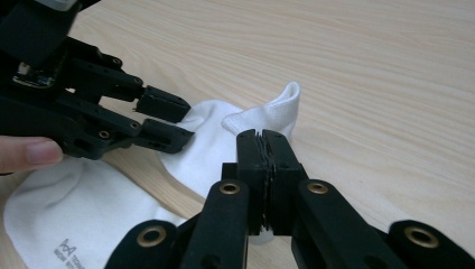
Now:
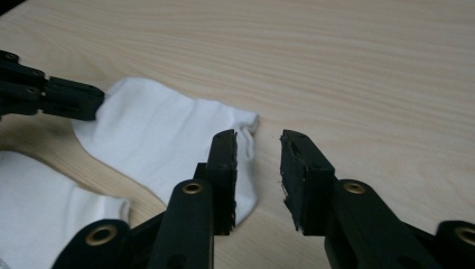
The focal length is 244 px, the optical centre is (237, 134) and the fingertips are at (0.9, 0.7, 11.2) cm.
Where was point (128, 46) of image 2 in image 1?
[200, 60]
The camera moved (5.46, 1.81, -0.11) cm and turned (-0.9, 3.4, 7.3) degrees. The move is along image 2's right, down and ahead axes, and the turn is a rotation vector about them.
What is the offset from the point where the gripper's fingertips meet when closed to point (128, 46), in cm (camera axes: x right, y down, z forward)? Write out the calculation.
Match in image 1: (200, 60)
Lens distortion: small
Without the rotation = (200, 60) rotated by (0.9, -3.4, -7.3) degrees = (175, 61)
Shift in x = 175 − 128 = 47 px
Pixels from centre = 175 − 237 = -62 px
Depth = (focal length × move right − pixels from centre × move ahead) ÷ shift = (244 × 5.46 − (-62) × (-0.11)) ÷ 47 = (1332.24 − 6.82) ÷ 47 = 1325.42 ÷ 47 = 28.2 cm
Right of the camera = (x − centre x) × depth ÷ focal length = (128 − 237) × 28.2 ÷ 244 = -12.6 cm
Down from the camera = (y − centre y) × depth ÷ focal length = (46 − 134) × 28.2 ÷ 244 = -10.2 cm
Offset = (right, down, depth) − fingertips = (-12.6, -10.2, 28.2) − (0.9, 0.7, 11.2) = (-13.5, -10.9, 17.0) cm
Between the fingers? no
